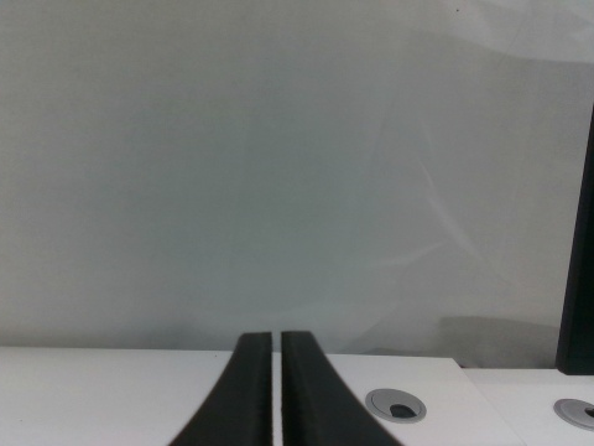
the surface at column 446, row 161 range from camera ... 64.0 cm
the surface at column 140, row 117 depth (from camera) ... 54.8 cm
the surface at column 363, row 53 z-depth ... 58.5 cm
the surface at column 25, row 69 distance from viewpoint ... 51.4 cm
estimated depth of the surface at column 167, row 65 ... 54.1 cm
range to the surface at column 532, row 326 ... 72.8 cm
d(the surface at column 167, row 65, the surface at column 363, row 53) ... 20.0 cm
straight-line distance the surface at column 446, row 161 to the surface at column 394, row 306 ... 17.8 cm
